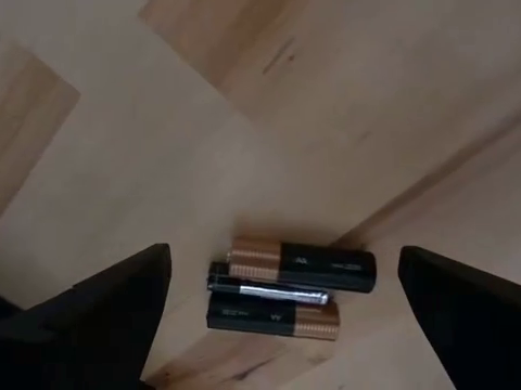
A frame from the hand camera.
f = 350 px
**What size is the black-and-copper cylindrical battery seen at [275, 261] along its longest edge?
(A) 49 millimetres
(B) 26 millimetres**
A

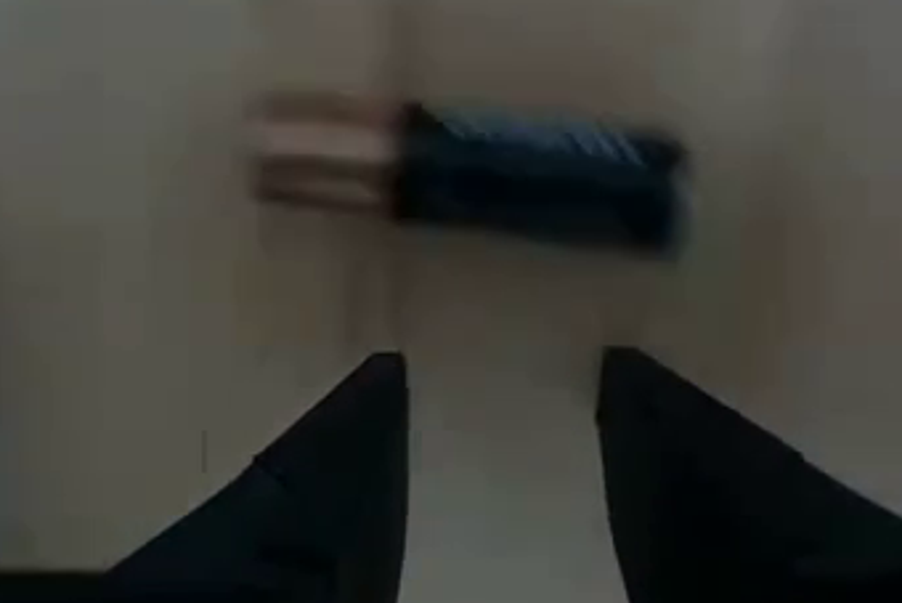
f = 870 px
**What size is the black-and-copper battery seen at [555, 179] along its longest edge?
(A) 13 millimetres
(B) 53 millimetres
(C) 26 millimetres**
B

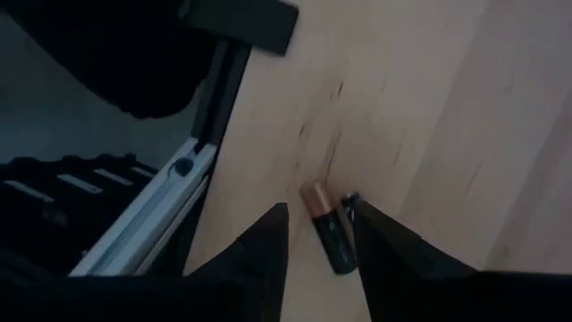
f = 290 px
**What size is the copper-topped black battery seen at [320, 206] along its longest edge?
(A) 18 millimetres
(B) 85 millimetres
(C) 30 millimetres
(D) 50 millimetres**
D

